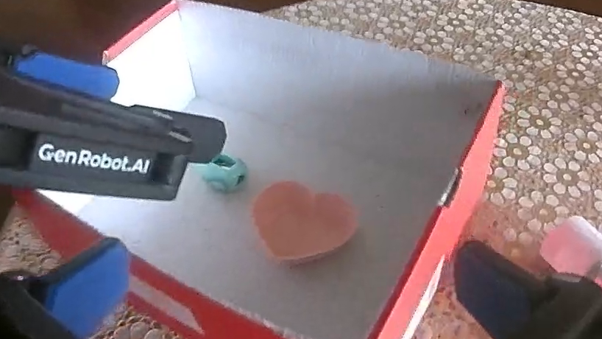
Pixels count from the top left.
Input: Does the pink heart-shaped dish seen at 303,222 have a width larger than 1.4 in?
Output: yep
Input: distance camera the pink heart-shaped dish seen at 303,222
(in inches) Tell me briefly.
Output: Its depth is about 14.4 in.
